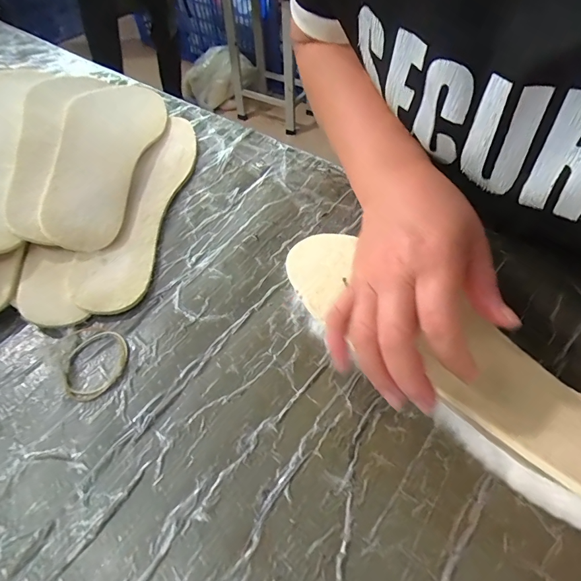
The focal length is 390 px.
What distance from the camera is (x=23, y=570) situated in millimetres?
226

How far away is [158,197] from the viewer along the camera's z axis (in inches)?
15.41

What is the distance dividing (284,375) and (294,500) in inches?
3.26

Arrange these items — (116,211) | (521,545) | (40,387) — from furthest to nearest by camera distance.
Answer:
(116,211), (40,387), (521,545)

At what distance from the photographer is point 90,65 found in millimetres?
557

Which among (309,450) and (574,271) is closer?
(309,450)

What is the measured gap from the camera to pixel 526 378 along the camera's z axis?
26.0cm

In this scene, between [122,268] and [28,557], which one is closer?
[28,557]

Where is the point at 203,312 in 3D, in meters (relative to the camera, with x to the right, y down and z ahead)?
(-0.072, 0.018, 0.322)

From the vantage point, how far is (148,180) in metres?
0.398

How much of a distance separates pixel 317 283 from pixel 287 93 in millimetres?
1575

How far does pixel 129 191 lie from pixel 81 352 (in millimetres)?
164

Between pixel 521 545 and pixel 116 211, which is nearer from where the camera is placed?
pixel 521 545

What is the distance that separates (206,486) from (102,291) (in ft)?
0.578

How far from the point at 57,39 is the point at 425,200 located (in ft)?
7.930

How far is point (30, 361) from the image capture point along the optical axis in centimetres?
29.9

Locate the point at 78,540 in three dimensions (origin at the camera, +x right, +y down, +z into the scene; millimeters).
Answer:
(-128, 150, 234)

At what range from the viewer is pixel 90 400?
0.282 meters

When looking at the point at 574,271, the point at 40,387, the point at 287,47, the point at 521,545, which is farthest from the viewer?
the point at 287,47

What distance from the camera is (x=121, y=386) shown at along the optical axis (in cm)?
28.7

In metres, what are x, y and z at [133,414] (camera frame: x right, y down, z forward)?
(-0.112, 0.088, 0.277)

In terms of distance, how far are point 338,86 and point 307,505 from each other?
1.065ft

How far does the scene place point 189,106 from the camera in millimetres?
492
